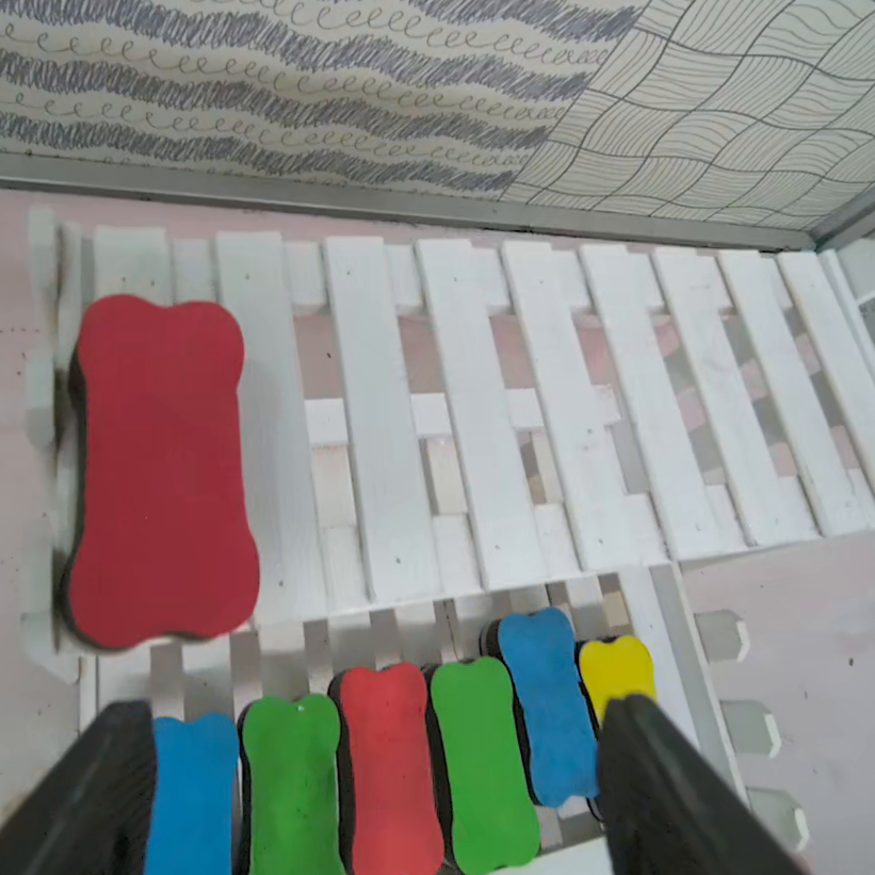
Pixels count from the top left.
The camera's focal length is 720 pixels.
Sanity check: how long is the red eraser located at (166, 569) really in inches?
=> Probably 2.6 inches.
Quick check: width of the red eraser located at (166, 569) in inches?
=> About 1.3 inches across.
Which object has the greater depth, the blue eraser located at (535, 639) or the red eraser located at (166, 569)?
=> It's the blue eraser.
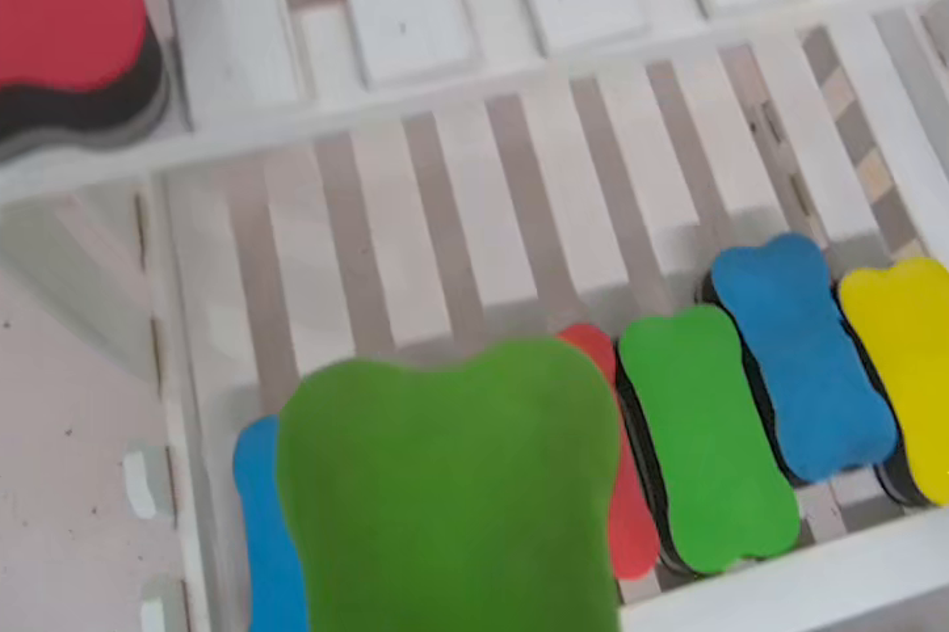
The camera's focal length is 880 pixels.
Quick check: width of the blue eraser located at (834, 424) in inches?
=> About 1.2 inches across.
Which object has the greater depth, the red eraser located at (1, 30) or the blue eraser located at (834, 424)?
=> It's the blue eraser.
